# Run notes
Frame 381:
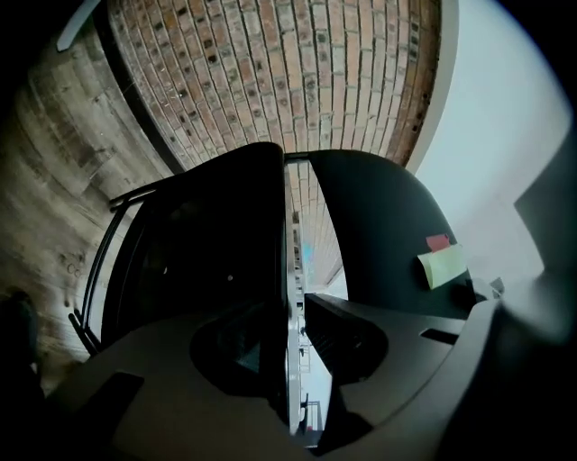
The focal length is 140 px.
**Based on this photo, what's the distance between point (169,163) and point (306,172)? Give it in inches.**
31.4

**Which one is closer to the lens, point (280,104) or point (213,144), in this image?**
point (280,104)

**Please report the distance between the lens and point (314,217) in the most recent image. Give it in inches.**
43.6

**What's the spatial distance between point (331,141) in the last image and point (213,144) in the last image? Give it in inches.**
22.9

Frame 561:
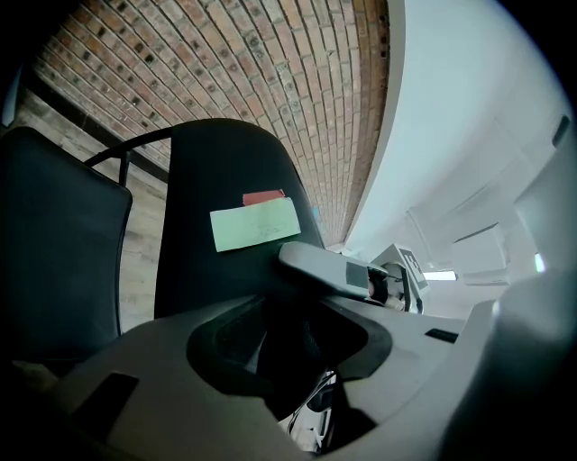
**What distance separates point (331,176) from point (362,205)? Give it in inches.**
28.6

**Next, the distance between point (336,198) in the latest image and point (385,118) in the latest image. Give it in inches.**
37.6

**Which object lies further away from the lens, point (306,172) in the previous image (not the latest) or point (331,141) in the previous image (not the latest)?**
point (306,172) in the previous image (not the latest)

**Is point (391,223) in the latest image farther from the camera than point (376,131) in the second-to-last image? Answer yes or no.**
Yes

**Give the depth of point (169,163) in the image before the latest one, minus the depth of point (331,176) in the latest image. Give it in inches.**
-20.1

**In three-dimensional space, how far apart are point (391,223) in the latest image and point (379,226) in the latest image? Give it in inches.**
13.9

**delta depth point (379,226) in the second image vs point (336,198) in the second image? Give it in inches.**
44.3

